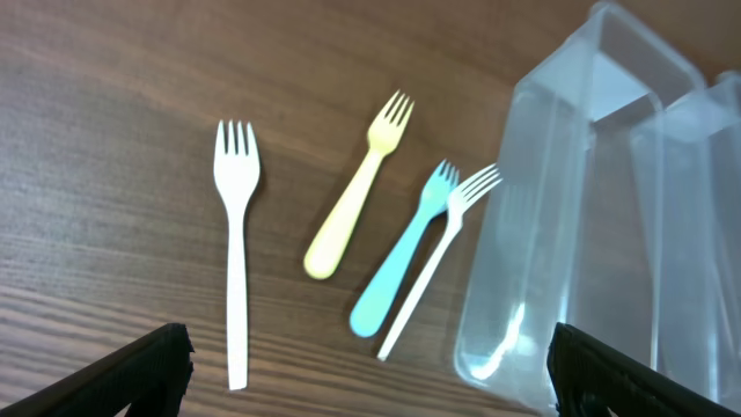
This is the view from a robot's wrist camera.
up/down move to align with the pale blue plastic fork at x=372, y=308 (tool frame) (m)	0.100 down
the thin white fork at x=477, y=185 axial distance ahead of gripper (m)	0.219
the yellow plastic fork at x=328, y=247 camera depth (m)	0.253
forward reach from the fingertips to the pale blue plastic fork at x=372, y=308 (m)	0.128
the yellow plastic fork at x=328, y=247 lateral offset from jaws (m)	0.028 left
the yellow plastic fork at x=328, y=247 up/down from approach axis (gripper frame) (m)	0.062 down
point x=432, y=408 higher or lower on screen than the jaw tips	lower
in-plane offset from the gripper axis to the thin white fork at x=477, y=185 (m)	0.089 right / 0.048 down
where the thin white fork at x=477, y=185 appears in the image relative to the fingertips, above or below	above
